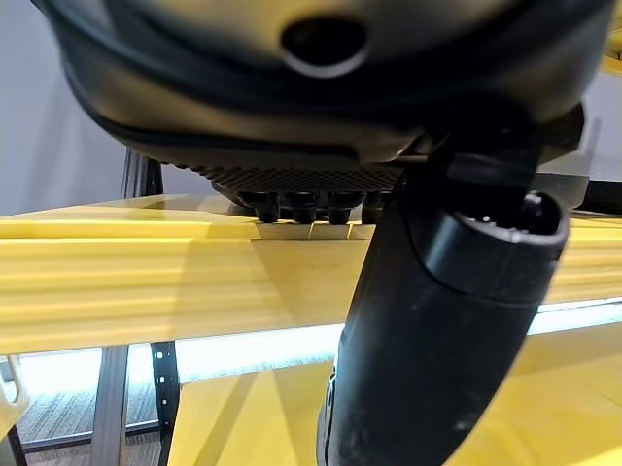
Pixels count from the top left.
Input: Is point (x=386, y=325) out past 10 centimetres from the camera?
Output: No
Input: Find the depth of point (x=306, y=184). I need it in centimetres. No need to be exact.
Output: 9 centimetres
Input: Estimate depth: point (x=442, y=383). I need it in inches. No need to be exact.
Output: 3 inches
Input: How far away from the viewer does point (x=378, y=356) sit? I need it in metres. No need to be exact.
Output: 0.07 metres
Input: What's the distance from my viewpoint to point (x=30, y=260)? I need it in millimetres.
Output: 106 millimetres
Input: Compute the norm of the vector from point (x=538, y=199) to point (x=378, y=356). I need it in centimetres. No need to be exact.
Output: 5 centimetres
